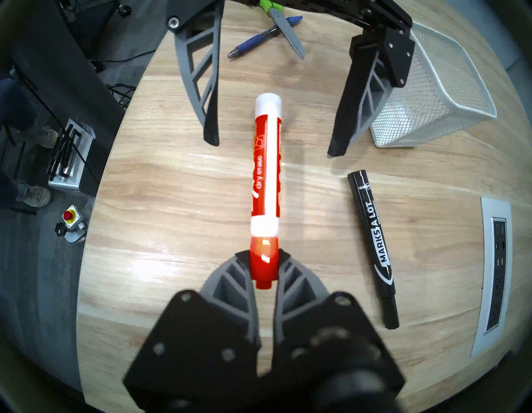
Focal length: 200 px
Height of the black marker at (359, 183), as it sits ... 19 mm
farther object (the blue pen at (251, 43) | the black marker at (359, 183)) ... the blue pen
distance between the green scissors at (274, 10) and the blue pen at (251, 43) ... 80 mm
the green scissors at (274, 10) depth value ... 242 mm
